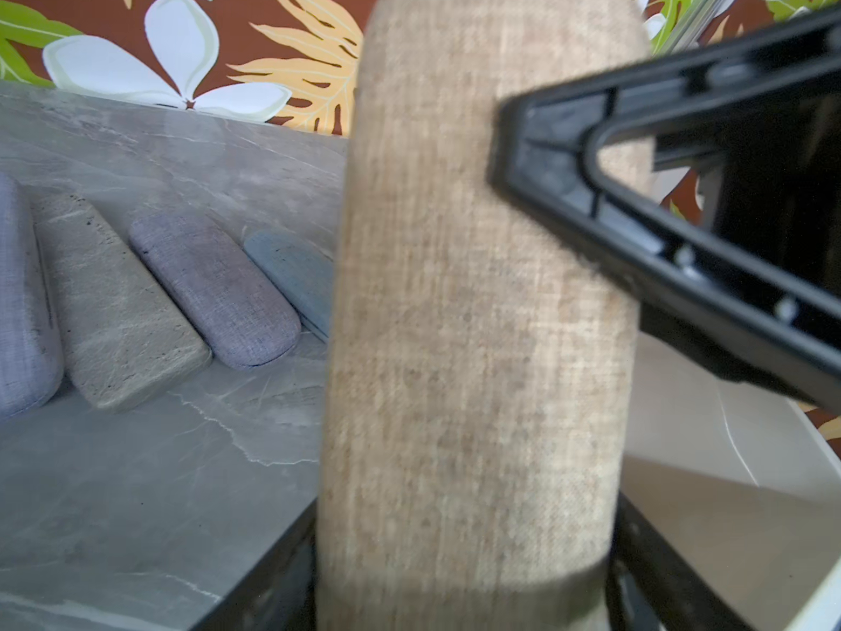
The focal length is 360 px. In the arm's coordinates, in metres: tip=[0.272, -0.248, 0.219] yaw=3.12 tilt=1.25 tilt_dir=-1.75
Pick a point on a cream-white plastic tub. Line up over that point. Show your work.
Cream-white plastic tub: at (735, 477)
Where the gripper would land: (469, 508)
Offset right in the image ≈ 0.275 m
Offset up in the image ≈ 0.073 m
Image right, in the arm's axes = (cos(yaw), sin(yaw)) = (cos(3.12), sin(3.12)) = (-1.000, 0.022)
Image up, in the arm's axes = (-sin(yaw), cos(yaw)) = (-0.022, -1.000)
Move = offset right × image right + offset up × image up = 0.275 × (-1.000, 0.022) + 0.073 × (-0.022, -1.000) = (-0.277, -0.067) m
Goal = tip + move = (0.272, -0.248) + (-0.277, -0.067) = (-0.005, -0.315) m
Distance to move = √((-0.277)² + (-0.067)²) = 0.285 m
Lined up before the move (within 0.02 m)? 0.285 ≥ 0.02, so no
